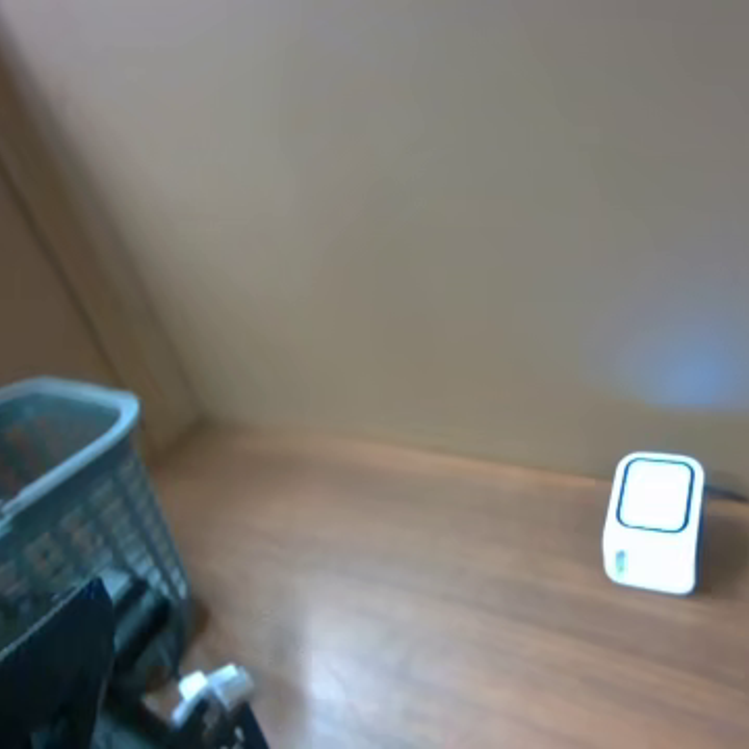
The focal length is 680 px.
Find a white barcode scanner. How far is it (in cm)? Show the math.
Location: (656, 508)
Edge pixels: (647, 587), (659, 454)
Size in the image = sqrt((659 - 647)^2 + (587 - 454)^2) = 134 px
Actual size: about 13.7 cm
Depth = focal length * actual size / size in the image = 680 * 13.7 / 134 = 69.5 cm
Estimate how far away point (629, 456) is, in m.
0.736
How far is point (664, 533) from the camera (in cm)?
66.6
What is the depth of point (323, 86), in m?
0.731
